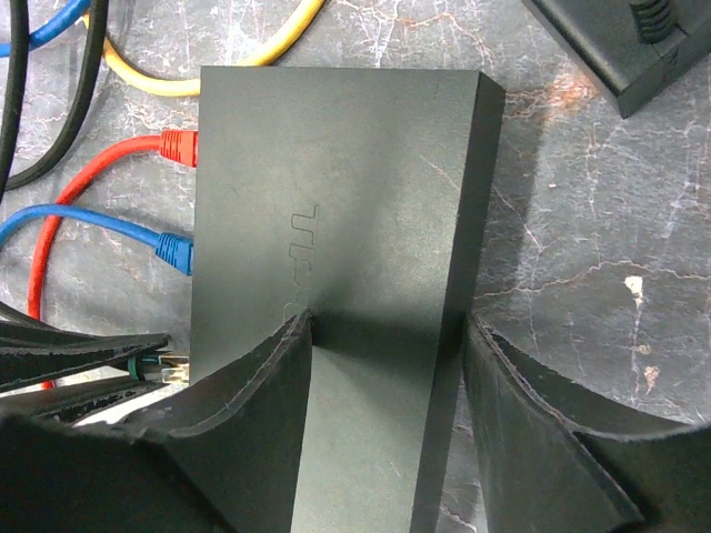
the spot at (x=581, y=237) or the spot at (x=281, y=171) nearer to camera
spot at (x=581, y=237)
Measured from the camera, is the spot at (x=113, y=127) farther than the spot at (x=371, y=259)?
yes
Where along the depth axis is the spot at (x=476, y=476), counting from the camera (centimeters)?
15.7
